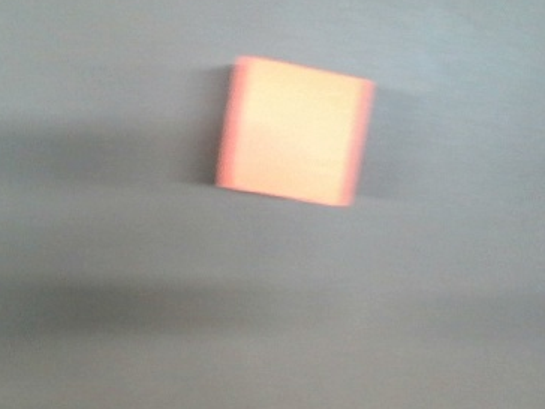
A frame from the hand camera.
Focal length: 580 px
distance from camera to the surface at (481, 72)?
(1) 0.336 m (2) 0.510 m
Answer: (1) 0.336 m
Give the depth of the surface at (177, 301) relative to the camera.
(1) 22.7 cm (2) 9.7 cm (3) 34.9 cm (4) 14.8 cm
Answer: (3) 34.9 cm
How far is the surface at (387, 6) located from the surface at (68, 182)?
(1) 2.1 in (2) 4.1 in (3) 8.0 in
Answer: (3) 8.0 in
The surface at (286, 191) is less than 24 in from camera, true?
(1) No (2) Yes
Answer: (2) Yes
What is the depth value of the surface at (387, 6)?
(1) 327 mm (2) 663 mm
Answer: (1) 327 mm
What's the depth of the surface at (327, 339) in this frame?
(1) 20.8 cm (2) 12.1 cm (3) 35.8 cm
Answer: (3) 35.8 cm
